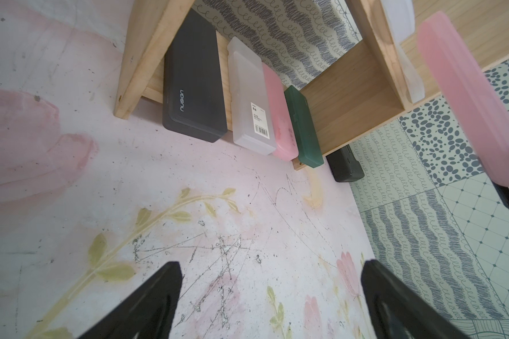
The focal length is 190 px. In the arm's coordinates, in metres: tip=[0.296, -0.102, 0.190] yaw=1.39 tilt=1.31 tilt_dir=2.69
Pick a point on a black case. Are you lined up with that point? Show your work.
Black case: at (194, 108)
Spot straight below the gripper: (147, 308)
Error right in the picture ≈ -0.048 m, ignoring height (the point only appears right of the landing spot because of the viewpoint)
Error up in the picture ≈ 0.159 m
Picture right, in the arm's axes = (cos(yaw), sin(yaw)) = (cos(1.39), sin(1.39)) = (0.180, 0.984)
Picture up, in the arm's axes = (-sin(yaw), cos(yaw)) = (-0.984, 0.180)
Move = error right × picture right + error up × picture up = -0.048 × (0.180, 0.984) + 0.159 × (-0.984, 0.180) = (-0.165, -0.019) m
Target = tip + move = (0.296, -0.102) + (-0.165, -0.019) = (0.131, -0.121) m
Distance to move = √((-0.165)² + (-0.019)²) = 0.166 m
Lined up (within 0.02 m)? 0.166 ≥ 0.02, so no
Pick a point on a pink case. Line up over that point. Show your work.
Pink case: at (285, 151)
Spot straight below the gripper: (147, 308)
Error right in the picture ≈ 0.120 m
Error up in the picture ≈ 0.221 m
Picture right, in the arm's axes = (cos(yaw), sin(yaw)) = (cos(1.39), sin(1.39)) = (0.180, 0.984)
Picture up, in the arm's axes = (-sin(yaw), cos(yaw)) = (-0.984, 0.180)
Move = error right × picture right + error up × picture up = 0.120 × (0.180, 0.984) + 0.221 × (-0.984, 0.180) = (-0.196, 0.158) m
Target = tip + move = (0.296, -0.102) + (-0.196, 0.158) = (0.100, 0.056) m
Distance to move = √((-0.196)² + 0.158²) = 0.252 m
Lined up to begin with (within 0.02 m)? 0.252 ≥ 0.02, so no
